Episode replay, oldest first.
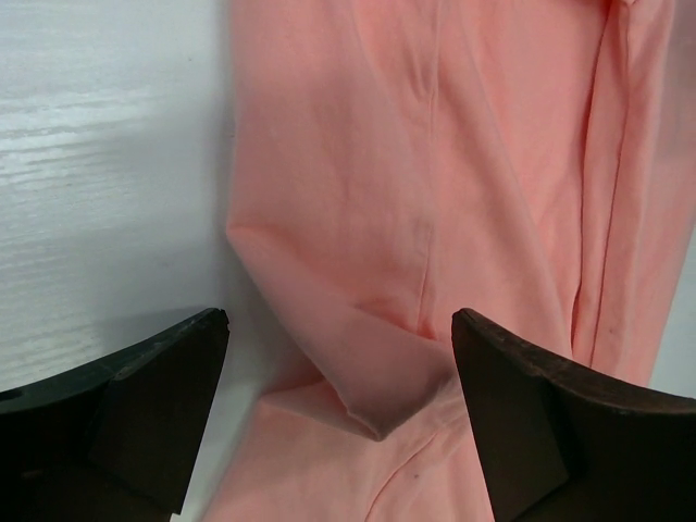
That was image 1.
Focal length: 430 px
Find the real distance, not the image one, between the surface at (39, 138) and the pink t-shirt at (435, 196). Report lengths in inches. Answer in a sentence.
The straight-line distance between the surface at (39, 138) and the pink t-shirt at (435, 196) is 5.1 in.
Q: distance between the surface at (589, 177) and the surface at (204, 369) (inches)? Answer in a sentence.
Going straight from the surface at (589, 177) to the surface at (204, 369) covers 7.1 in.
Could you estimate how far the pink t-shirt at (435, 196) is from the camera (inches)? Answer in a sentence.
Relative to the camera, the pink t-shirt at (435, 196) sits at a depth of 6.5 in.
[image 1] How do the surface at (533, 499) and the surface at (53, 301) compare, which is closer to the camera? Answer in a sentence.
Between the surface at (533, 499) and the surface at (53, 301), the lens is nearest to the surface at (533, 499).
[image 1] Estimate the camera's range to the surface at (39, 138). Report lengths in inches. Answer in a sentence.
The distance between the lens and the surface at (39, 138) is 4.6 in.
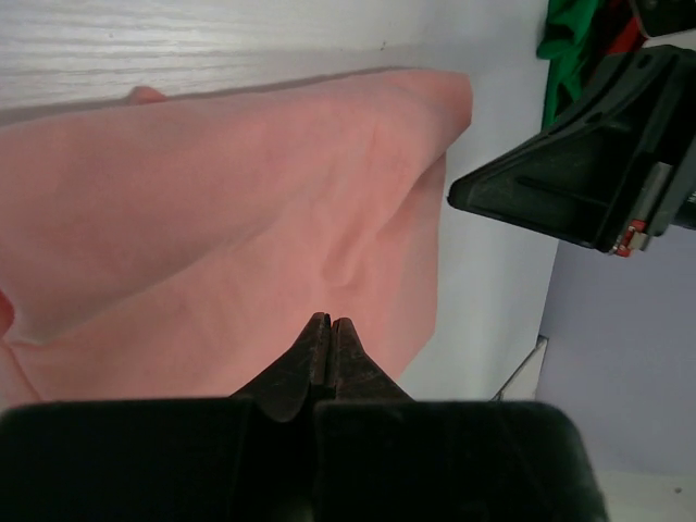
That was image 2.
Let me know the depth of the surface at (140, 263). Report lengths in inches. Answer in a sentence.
Seen from the camera, the surface at (140, 263) lies at a depth of 5.2 in.
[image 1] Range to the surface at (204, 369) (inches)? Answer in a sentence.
The image puts the surface at (204, 369) at a depth of 5.2 in.
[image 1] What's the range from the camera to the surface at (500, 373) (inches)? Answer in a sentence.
The surface at (500, 373) appears at a camera distance of 3.9 in.
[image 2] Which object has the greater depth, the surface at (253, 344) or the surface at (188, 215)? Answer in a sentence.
Of the surface at (253, 344) and the surface at (188, 215), the one sitting further away is the surface at (253, 344).
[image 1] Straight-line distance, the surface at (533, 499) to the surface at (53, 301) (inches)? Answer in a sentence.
Going straight from the surface at (533, 499) to the surface at (53, 301) covers 5.5 in.
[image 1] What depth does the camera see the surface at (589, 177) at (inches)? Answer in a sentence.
The z-distance from the camera to the surface at (589, 177) is 7.6 in.
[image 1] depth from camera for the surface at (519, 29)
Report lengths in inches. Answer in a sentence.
The surface at (519, 29) has a depth from the camera of 6.3 in.
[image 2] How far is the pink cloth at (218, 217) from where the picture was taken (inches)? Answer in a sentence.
The image puts the pink cloth at (218, 217) at a depth of 5.9 in.
